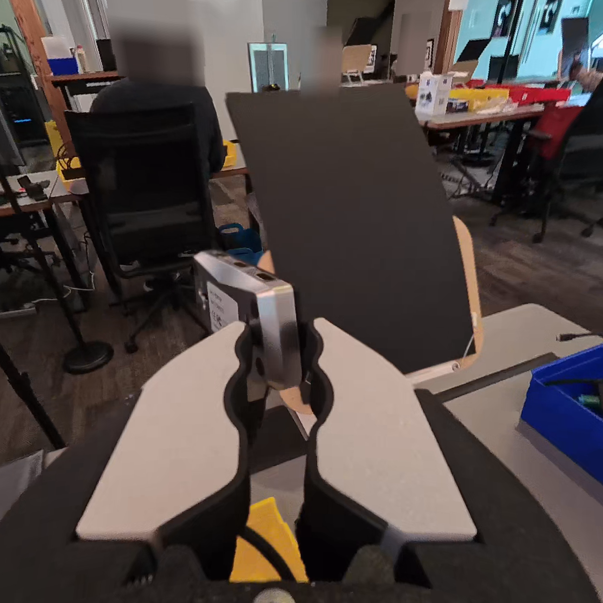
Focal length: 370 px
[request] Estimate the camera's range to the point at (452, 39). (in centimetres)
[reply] 548.2 cm
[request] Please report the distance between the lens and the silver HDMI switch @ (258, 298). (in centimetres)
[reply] 12.6 cm
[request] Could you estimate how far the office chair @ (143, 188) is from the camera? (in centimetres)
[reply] 159.2 cm
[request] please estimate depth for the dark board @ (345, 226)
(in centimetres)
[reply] 54.6 cm
